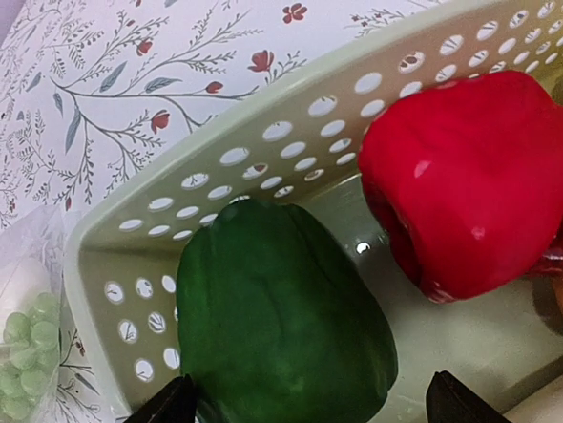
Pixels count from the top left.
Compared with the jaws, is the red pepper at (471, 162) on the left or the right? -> Right.
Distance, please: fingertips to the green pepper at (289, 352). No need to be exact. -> 2 cm.
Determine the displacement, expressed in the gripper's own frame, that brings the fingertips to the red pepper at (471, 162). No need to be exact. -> 4 cm to the right / 7 cm up / 2 cm forward.
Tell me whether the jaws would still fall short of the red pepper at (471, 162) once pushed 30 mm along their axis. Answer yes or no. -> No.
